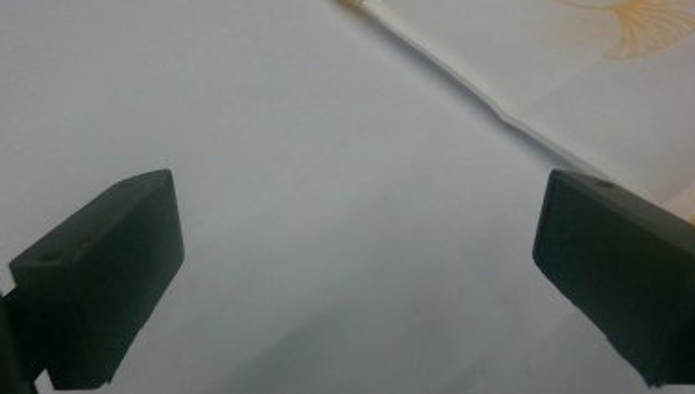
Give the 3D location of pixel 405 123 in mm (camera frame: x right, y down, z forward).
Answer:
(25, -32, 177)

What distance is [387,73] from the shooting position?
20.0cm

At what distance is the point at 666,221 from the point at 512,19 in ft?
0.544

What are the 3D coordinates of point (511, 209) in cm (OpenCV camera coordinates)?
(5.9, 0.5, 14.6)

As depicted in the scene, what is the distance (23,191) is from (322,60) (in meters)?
0.152

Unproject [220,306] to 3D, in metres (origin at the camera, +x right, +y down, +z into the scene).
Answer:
(-0.042, 0.036, 0.130)

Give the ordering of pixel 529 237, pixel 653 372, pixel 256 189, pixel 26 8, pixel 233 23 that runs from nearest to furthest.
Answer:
pixel 653 372 < pixel 529 237 < pixel 256 189 < pixel 233 23 < pixel 26 8

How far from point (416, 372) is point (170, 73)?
0.193 m

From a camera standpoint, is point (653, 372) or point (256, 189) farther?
point (256, 189)

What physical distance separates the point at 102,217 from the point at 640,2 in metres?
0.254

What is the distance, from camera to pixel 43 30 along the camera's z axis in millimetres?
256

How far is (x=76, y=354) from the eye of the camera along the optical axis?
0.063m

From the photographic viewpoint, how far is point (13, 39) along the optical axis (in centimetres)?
25.2

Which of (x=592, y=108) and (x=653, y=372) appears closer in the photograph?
(x=653, y=372)

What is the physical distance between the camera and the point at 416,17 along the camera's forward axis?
0.217m

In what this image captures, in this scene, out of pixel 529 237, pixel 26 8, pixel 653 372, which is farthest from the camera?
pixel 26 8

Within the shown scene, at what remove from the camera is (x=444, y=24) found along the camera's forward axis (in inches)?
8.25

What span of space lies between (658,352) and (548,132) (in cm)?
11.0

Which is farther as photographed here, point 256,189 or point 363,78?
point 363,78

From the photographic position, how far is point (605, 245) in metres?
0.077

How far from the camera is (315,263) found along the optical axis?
137 mm

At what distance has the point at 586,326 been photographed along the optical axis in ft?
0.391
